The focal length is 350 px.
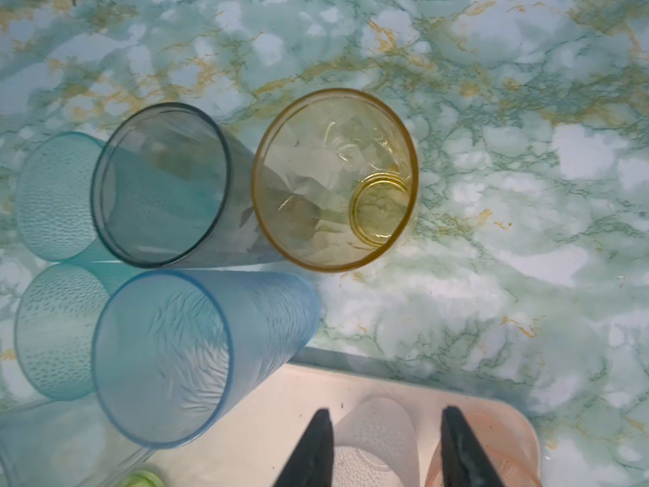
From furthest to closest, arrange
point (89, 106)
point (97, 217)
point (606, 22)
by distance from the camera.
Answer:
point (89, 106)
point (606, 22)
point (97, 217)

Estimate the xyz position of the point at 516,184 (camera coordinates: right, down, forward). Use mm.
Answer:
(157, -45, 262)

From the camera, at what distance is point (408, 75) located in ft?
0.97

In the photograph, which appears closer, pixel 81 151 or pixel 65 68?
pixel 81 151

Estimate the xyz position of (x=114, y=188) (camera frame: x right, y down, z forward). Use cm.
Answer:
(-11.4, -2.9, 22.0)

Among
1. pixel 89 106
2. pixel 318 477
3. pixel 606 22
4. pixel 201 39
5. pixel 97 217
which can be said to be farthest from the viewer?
pixel 89 106

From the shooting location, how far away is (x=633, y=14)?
23.2cm

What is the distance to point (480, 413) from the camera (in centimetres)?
25.5

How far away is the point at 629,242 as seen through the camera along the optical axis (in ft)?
0.76

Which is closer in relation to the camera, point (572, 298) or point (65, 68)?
point (572, 298)

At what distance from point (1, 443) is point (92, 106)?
1.004 ft

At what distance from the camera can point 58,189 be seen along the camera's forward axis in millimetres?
263

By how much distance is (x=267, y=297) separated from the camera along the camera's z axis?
0.782 feet

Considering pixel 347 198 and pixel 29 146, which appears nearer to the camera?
pixel 347 198

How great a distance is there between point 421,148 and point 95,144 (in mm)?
232

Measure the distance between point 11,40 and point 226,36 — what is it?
26.9 cm

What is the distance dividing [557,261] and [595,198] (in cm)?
5.5

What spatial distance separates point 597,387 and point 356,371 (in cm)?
18.6

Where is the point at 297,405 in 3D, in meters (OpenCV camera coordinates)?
(-0.019, 0.130, 0.319)

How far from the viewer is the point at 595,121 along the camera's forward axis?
0.792 feet

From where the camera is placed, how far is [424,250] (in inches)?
11.31

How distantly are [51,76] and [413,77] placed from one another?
395 millimetres

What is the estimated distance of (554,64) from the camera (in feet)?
0.83
